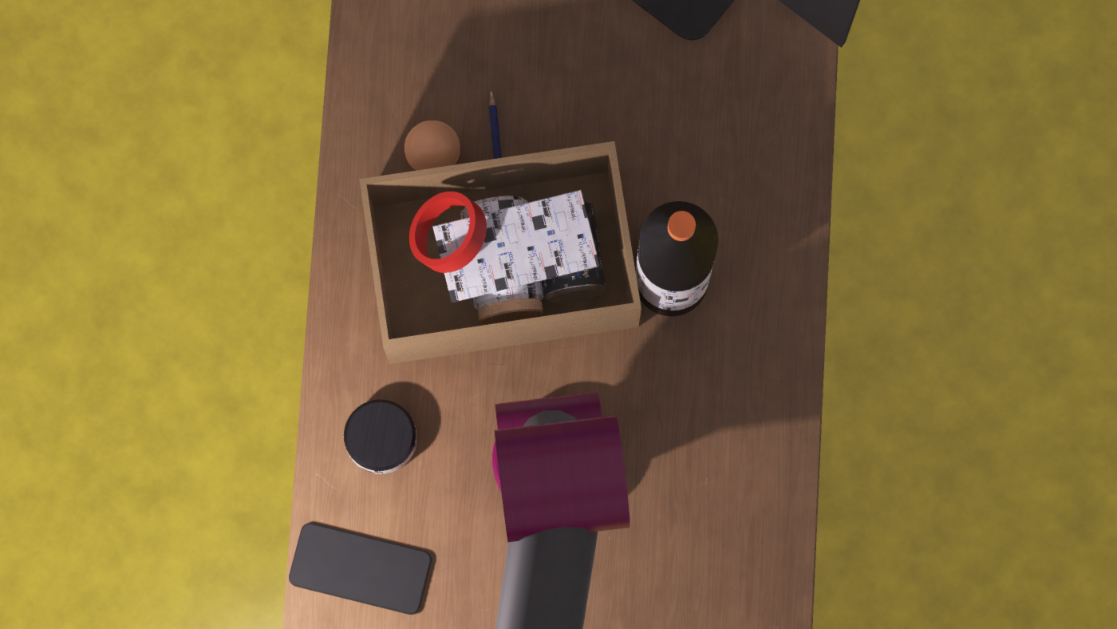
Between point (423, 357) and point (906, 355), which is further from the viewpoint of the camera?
point (906, 355)

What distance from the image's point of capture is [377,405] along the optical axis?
3281mm

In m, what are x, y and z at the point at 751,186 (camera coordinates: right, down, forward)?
(0.232, -0.154, 3.364)

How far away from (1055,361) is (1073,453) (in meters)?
0.143

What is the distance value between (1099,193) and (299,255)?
1.226 m

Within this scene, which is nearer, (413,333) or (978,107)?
(413,333)

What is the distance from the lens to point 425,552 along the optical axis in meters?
3.275

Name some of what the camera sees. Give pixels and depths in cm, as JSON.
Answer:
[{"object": "bottle", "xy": [675, 258], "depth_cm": 307.9}, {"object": "can", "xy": [380, 437], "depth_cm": 327.4}]

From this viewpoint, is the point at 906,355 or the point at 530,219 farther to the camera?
the point at 906,355

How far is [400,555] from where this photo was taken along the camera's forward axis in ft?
10.744

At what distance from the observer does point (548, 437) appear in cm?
262.8

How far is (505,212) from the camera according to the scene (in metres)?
3.240

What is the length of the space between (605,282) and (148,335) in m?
1.164

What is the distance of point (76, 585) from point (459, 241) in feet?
3.978

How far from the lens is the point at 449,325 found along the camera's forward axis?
3.330m

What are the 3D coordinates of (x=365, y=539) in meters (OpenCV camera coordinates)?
(-0.227, 0.264, 3.278)

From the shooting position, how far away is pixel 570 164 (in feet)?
10.814

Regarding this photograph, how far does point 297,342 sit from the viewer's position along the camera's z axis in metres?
4.235
